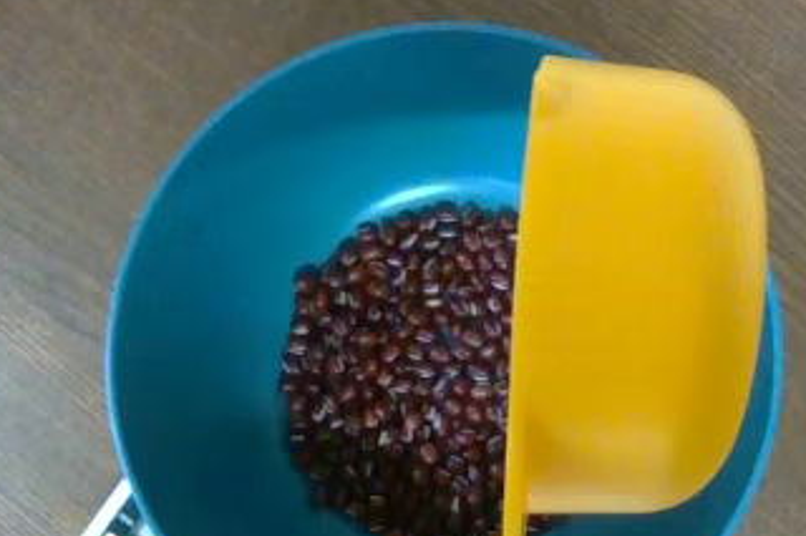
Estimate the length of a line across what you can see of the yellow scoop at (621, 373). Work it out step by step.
True size: about 3.1 cm
Endpoints: (512, 367), (751, 381)
Apparent size = sqrt((751 - 512)^2 + (381 - 367)^2) = 239 px
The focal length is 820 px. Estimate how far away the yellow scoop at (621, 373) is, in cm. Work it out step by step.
Distance = focal length * true size / apparent size = 820 * 3.1 / 239 = 10.6 cm
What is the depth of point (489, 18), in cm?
31.7
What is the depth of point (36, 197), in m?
0.309
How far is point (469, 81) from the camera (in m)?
0.230
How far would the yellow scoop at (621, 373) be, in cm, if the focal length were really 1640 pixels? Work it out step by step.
Distance = focal length * true size / apparent size = 1640 * 3.1 / 239 = 21.3 cm
